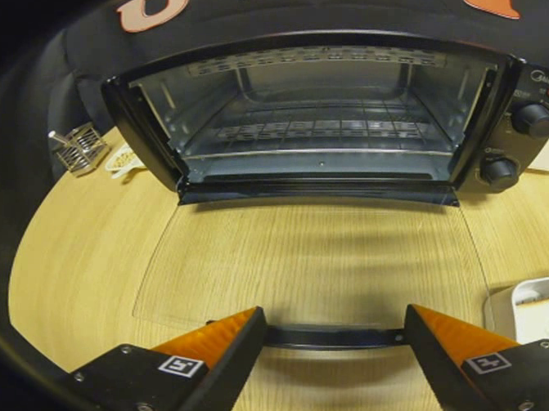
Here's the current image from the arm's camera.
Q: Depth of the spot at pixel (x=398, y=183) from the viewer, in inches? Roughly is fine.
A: 9 inches
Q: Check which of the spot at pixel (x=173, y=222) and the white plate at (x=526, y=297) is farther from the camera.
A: the spot at pixel (x=173, y=222)
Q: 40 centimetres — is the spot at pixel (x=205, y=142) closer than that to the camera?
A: yep
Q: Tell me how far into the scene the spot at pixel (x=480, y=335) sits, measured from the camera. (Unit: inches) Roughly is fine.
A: 3 inches
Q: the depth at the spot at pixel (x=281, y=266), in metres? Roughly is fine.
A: 0.24 metres
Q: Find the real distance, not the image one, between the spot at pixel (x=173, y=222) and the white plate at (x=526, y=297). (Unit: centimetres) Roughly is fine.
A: 38 centimetres
